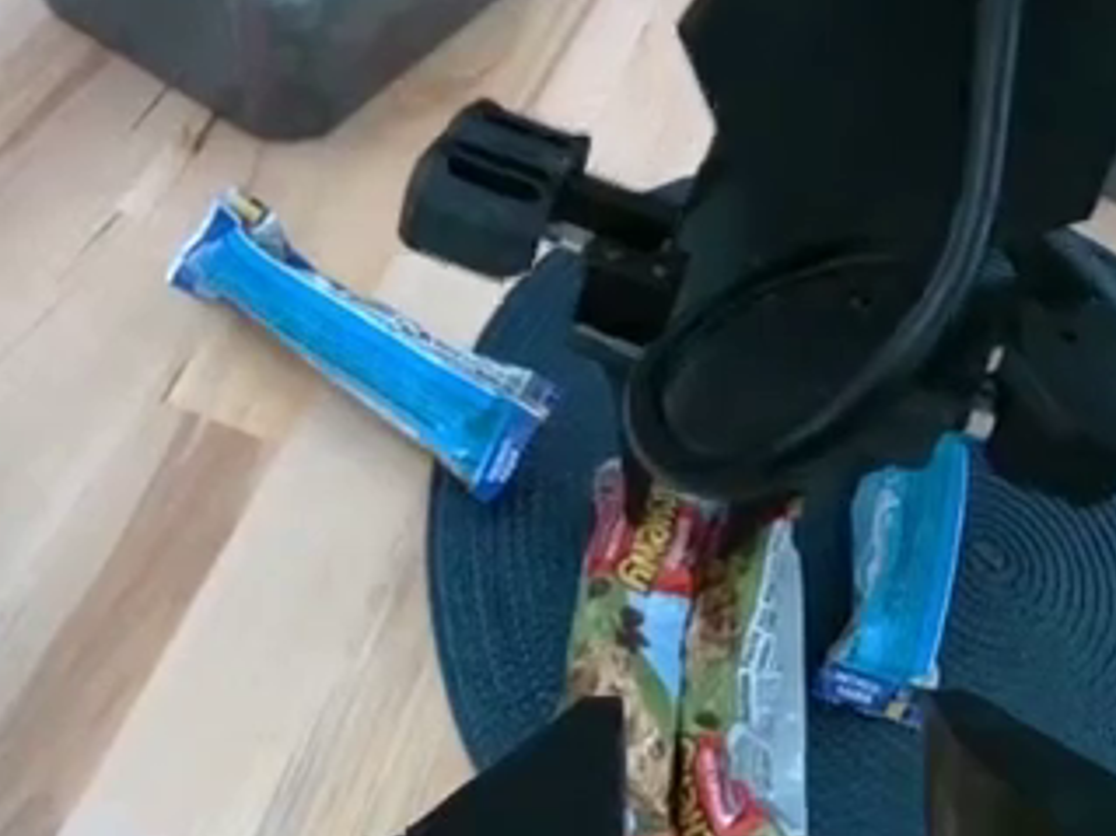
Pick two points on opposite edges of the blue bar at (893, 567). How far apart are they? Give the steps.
Real size ≈ 3.3 cm
Edge pixels: (852, 560), (952, 577)
Size in pixels = √((952 - 852)² + (577 - 560)²) = 101 px
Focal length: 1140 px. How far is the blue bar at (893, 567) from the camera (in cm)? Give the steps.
Depth = focal length · real size / size in pixels = 1140 · 3.3 / 101 = 37.2 cm
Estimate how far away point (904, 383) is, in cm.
21.8
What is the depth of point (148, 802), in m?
0.294
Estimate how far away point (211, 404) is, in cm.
35.6
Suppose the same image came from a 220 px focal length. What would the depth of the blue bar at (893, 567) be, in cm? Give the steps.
Depth = focal length · real size / size in pixels = 220 · 3.3 / 101 = 7.2 cm
